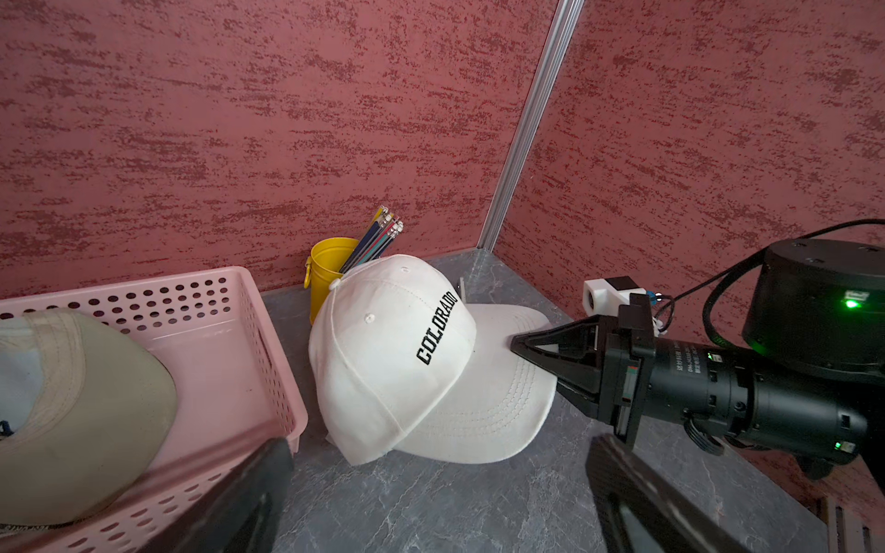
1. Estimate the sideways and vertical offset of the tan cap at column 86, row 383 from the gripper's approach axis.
left 33.4 centimeters / down 13.1 centimeters
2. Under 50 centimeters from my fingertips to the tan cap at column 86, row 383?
yes
